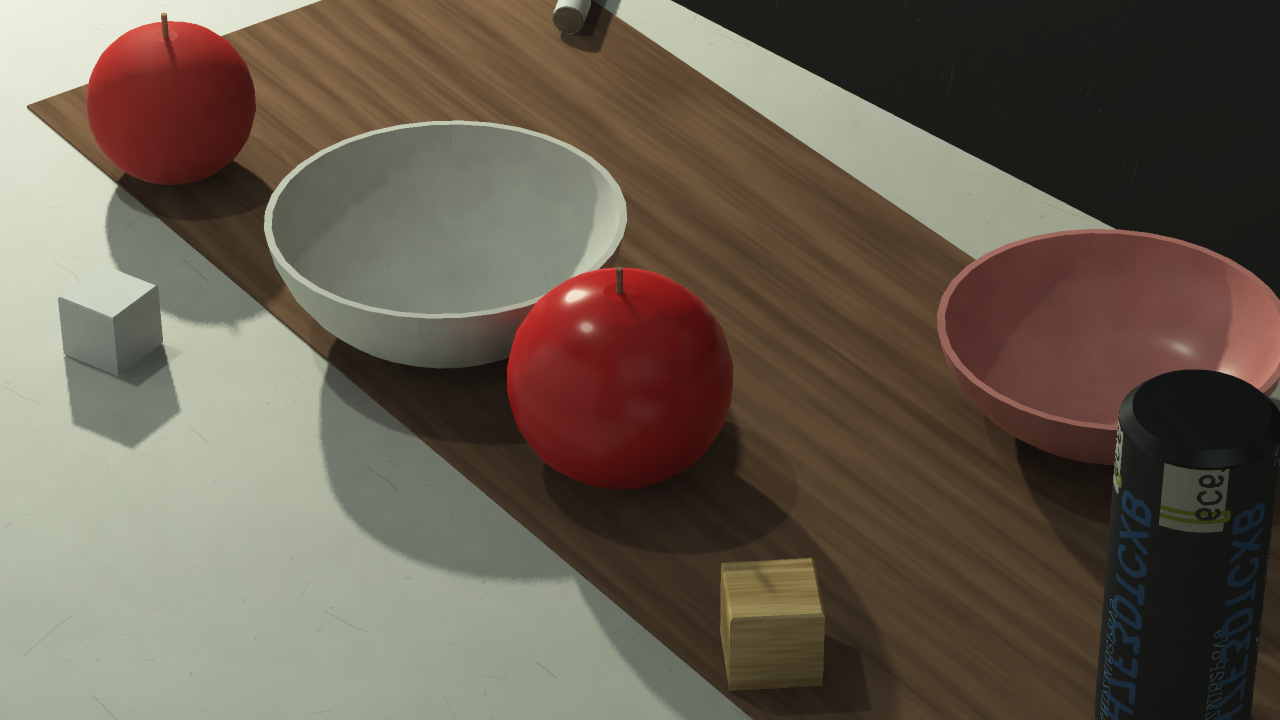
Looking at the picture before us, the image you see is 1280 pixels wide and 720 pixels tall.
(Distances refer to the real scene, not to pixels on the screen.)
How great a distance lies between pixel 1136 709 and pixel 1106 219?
2.722ft

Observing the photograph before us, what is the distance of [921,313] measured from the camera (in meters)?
1.562

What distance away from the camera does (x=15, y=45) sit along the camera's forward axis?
1737 millimetres

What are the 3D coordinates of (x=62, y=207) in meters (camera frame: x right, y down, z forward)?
(-0.239, -0.063, 1.629)

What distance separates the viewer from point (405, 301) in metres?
1.562

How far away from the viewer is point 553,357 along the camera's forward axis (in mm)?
1426

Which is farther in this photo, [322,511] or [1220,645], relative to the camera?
[322,511]

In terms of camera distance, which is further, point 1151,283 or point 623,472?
point 1151,283

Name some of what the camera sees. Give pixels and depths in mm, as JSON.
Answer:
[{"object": "block", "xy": [772, 624], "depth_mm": 1355}, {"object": "bowl", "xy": [440, 236], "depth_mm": 1590}]

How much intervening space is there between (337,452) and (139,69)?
0.690ft

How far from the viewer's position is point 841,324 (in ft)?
5.104

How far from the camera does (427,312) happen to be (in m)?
1.556

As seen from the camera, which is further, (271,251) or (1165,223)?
(1165,223)

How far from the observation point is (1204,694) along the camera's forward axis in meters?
1.315

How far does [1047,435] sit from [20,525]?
0.379m

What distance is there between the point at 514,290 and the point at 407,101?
0.160 meters

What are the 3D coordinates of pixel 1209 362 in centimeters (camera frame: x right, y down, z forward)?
(21.9, 0.1, 151.7)

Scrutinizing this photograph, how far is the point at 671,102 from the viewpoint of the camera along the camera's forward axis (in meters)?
1.694
